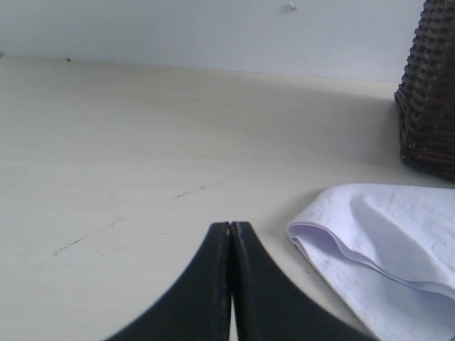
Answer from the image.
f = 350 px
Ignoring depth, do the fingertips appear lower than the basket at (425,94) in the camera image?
Yes.

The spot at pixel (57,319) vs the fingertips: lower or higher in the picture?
The spot at pixel (57,319) is lower in the picture.

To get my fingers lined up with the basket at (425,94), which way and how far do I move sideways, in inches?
Approximately 9.4 inches right.

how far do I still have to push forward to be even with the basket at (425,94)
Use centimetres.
32.5 centimetres along the approach axis.

